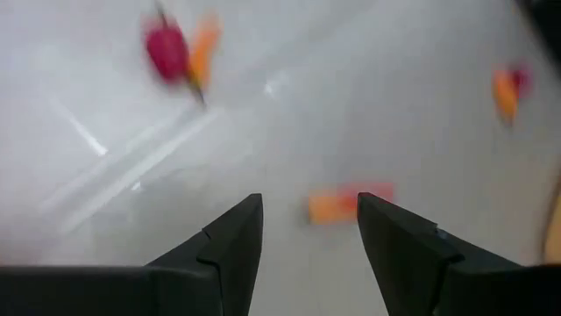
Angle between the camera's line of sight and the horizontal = 66 deg
